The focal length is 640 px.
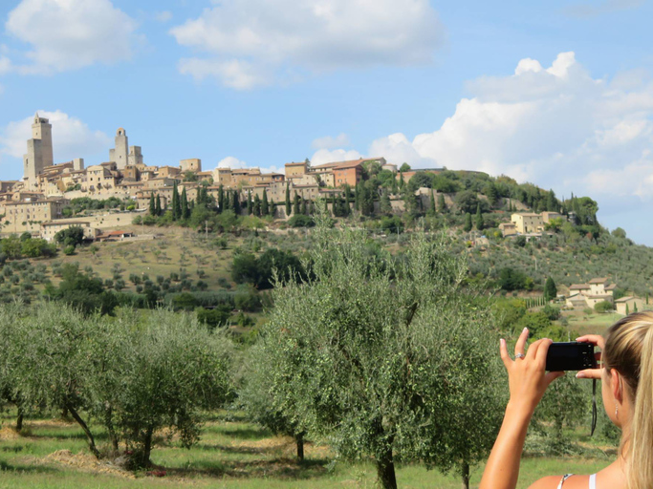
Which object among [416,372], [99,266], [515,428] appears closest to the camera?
[515,428]

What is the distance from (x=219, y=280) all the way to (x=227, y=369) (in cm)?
5352

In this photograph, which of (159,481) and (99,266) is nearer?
(159,481)

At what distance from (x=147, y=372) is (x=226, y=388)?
405 centimetres

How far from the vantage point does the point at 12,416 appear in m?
24.7

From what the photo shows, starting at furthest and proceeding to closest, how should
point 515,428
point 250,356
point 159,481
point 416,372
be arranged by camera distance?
point 250,356, point 159,481, point 416,372, point 515,428

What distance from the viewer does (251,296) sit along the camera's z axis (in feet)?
216

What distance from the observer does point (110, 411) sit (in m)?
16.9

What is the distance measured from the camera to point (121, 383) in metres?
16.8

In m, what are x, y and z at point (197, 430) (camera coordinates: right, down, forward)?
(-3.73, 5.39, 18.66)

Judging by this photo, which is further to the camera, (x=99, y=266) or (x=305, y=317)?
(x=99, y=266)

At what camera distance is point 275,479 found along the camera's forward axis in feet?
57.6

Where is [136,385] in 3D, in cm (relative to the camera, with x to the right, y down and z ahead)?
(-493, 366, 1674)

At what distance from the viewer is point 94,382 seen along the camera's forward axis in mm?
16703

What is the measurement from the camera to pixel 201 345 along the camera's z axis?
20.2m

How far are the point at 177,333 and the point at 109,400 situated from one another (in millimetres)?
4582

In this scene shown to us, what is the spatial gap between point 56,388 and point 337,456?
10.8 metres

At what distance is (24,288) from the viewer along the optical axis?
64.9 m

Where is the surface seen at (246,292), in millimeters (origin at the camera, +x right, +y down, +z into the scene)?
(-8553, 5157, 68624)

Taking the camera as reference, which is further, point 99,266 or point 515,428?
point 99,266

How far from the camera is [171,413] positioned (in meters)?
17.7

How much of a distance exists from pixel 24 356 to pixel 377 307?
1222 centimetres

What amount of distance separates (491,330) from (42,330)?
505 inches
